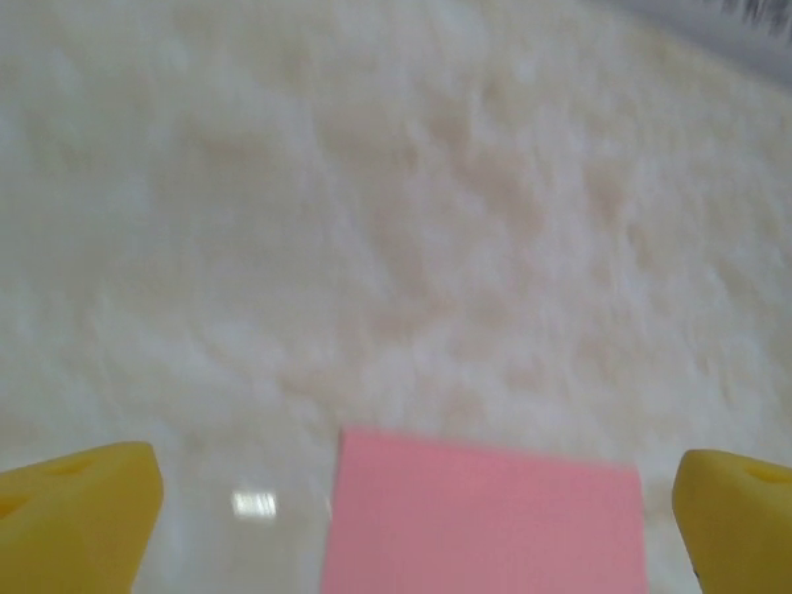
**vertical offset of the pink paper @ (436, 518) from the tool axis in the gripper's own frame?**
158 millimeters down

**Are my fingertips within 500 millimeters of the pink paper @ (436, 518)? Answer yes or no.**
Yes

